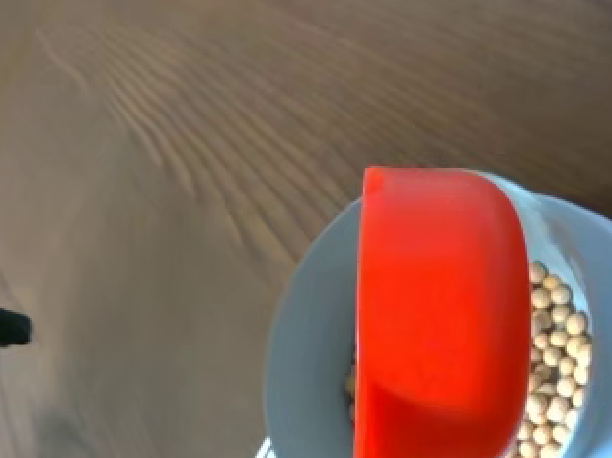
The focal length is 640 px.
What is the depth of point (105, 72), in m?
0.60
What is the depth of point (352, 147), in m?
0.36
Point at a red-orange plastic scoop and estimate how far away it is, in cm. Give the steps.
Pixel: (445, 287)
Opposite edges: (358, 338), (528, 344)
Size in the image = sqrt((528 - 358)^2 + (344 - 338)^2) = 170 px
Real size ≈ 2.9 cm
Depth = focal length * real size / size in the image = 640 * 2.9 / 170 = 10.9 cm
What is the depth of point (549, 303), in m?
0.21
